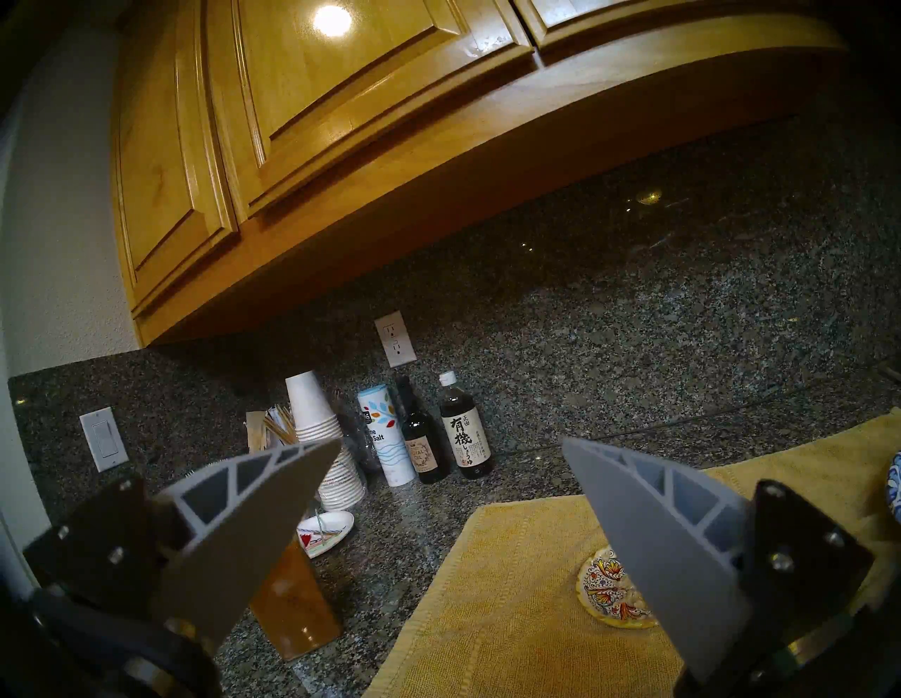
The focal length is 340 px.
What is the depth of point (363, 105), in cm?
35.3
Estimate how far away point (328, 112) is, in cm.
37.4
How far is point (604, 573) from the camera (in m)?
0.299
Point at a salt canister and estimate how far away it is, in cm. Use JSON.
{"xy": [380, 415], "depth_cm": 70.2}
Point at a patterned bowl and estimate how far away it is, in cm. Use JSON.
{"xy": [605, 590], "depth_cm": 28.1}
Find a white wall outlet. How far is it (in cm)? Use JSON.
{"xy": [392, 330], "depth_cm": 73.6}
